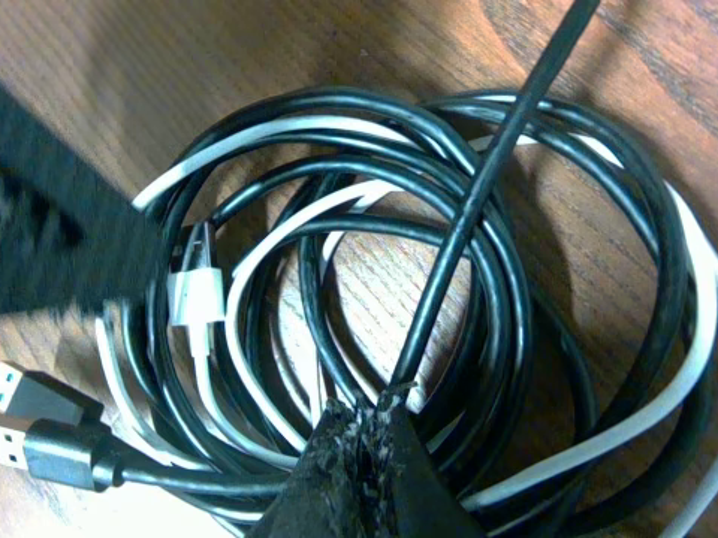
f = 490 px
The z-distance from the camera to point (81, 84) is 16.2 cm.
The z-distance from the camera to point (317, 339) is 12.3 cm.
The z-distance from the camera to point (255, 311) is 13.1 cm.
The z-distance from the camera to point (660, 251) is 9.8 cm.
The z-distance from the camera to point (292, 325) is 13.3 cm.
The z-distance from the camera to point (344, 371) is 12.1 cm.
